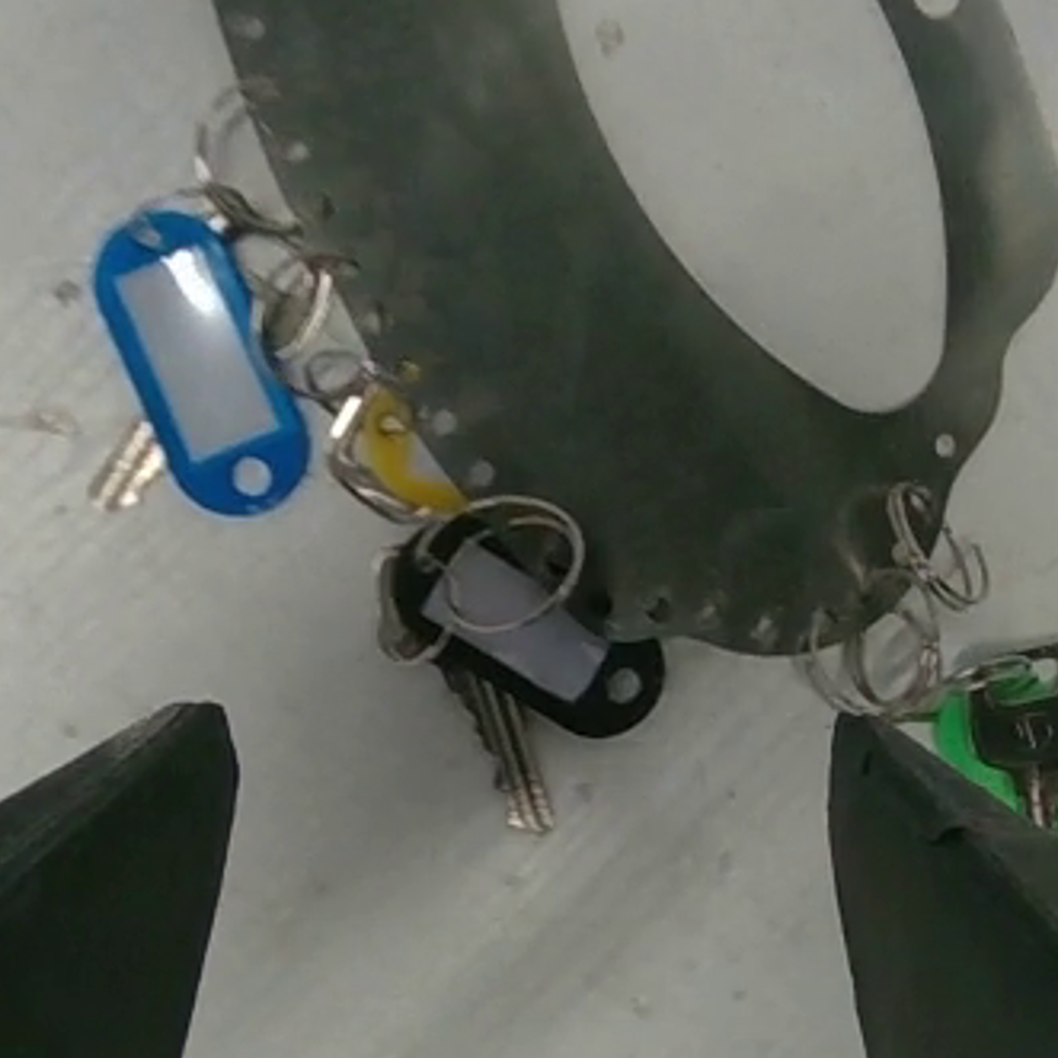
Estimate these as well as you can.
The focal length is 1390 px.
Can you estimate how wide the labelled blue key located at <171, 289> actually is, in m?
0.020
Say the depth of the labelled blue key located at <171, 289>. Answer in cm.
21.4
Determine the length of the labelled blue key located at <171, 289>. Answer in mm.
50
